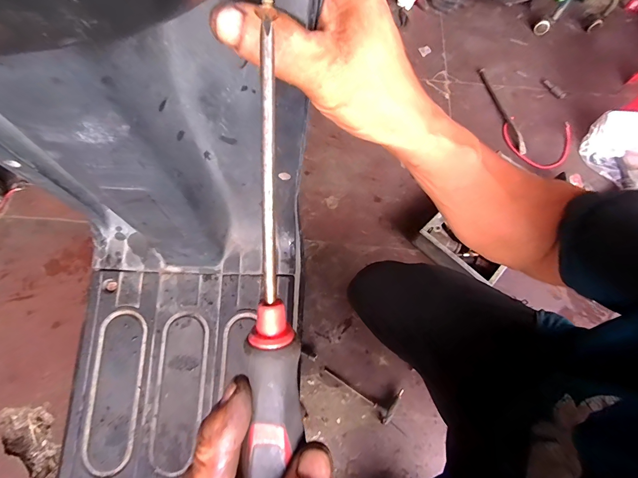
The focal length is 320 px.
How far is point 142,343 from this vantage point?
350 mm

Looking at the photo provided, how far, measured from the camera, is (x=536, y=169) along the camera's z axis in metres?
0.929

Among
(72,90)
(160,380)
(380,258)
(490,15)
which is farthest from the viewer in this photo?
(490,15)

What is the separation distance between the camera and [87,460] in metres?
0.327

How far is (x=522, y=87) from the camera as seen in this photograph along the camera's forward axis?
1060mm

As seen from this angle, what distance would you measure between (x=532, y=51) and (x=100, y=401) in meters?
1.477

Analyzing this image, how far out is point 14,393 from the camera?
70.4cm

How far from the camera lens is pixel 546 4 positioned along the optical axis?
3.643ft

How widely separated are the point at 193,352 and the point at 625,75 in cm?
149.8

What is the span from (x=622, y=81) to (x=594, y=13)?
0.310m

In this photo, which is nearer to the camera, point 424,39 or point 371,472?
point 371,472

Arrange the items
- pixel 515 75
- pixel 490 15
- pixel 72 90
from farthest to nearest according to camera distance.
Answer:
pixel 490 15 → pixel 515 75 → pixel 72 90

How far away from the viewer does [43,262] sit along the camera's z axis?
79.5cm

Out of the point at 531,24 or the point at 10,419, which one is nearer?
the point at 10,419

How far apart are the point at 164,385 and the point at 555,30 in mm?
1565

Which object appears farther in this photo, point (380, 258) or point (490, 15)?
point (490, 15)

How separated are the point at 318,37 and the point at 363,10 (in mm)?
26

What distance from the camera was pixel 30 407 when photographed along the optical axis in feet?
2.286

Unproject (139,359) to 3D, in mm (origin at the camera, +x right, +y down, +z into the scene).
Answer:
(-192, 129, 346)

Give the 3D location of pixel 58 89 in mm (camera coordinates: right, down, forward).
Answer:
(-116, -67, 144)

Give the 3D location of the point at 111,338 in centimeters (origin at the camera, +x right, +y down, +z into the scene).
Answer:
(-22.3, 10.7, 34.6)

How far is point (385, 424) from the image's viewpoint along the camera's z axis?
68.2 cm

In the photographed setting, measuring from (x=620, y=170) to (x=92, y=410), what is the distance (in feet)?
4.151
